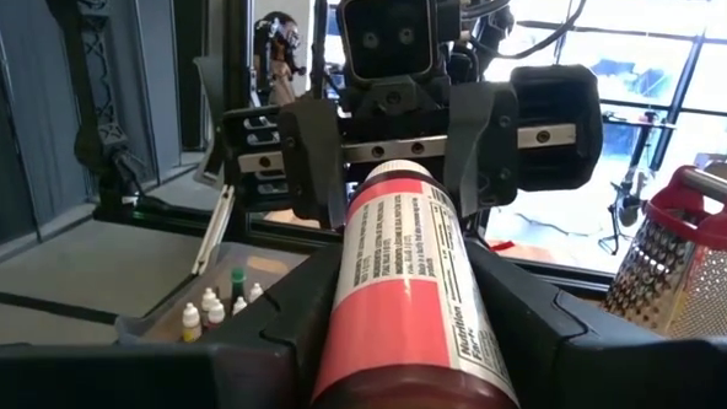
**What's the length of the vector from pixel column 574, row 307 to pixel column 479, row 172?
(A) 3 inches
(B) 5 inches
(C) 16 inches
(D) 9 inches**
B

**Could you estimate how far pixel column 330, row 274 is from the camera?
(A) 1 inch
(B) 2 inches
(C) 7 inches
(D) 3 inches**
D

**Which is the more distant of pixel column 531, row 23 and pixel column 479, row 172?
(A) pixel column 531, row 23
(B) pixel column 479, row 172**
A

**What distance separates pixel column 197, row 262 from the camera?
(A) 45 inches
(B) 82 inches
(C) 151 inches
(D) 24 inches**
D

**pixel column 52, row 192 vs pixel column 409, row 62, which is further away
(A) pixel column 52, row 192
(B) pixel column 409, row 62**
A

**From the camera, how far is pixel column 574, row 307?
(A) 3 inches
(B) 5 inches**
A

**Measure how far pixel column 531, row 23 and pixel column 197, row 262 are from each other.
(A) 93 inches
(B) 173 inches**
B

